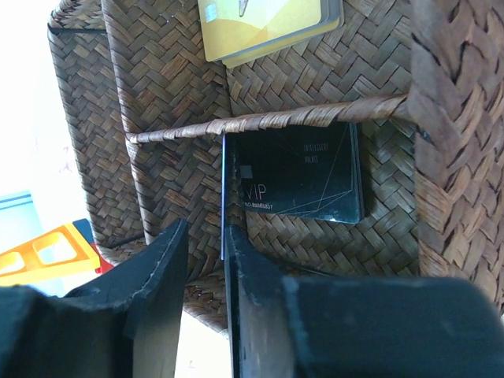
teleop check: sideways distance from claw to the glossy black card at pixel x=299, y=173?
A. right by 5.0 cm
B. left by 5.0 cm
A. right by 5.0 cm
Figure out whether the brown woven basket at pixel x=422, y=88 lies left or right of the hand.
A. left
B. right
B. right
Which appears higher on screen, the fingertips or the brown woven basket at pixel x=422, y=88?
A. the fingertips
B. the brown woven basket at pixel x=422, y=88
B. the brown woven basket at pixel x=422, y=88
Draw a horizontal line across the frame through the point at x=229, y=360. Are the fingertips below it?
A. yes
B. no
B. no
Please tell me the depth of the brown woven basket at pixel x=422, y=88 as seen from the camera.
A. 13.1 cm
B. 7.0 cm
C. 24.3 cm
B. 7.0 cm
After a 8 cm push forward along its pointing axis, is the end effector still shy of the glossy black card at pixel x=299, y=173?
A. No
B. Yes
A. No
